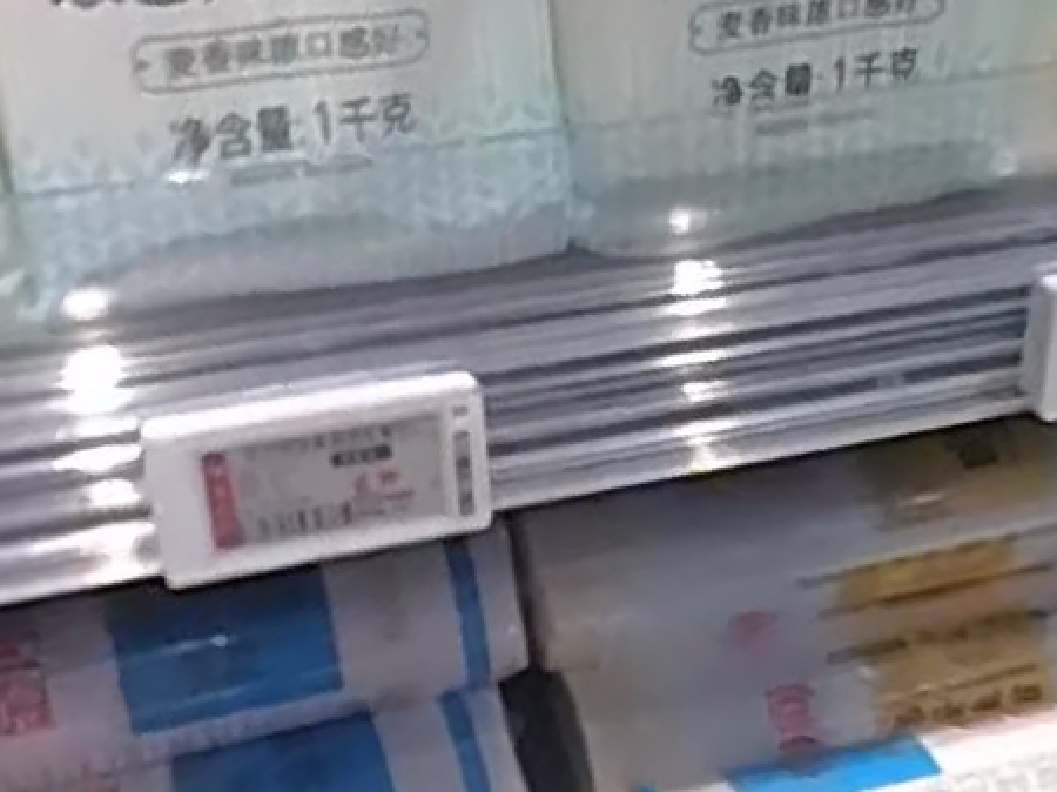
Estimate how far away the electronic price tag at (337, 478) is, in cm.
33.9
